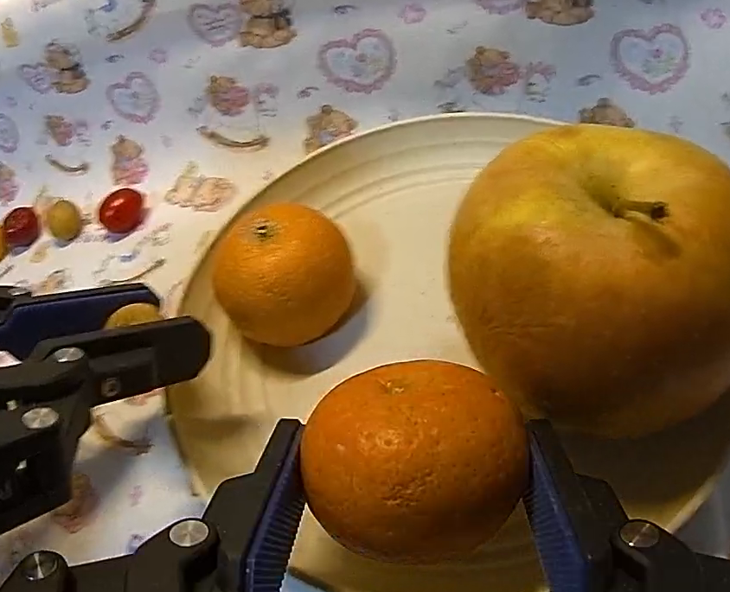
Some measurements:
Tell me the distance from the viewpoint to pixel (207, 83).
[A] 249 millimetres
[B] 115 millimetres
[A]

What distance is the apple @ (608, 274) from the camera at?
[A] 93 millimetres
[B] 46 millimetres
[A]

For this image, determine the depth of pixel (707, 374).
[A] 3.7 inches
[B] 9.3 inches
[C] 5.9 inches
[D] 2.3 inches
[A]

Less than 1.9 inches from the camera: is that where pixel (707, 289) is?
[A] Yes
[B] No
[B]

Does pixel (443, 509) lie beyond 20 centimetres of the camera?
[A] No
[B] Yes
[A]

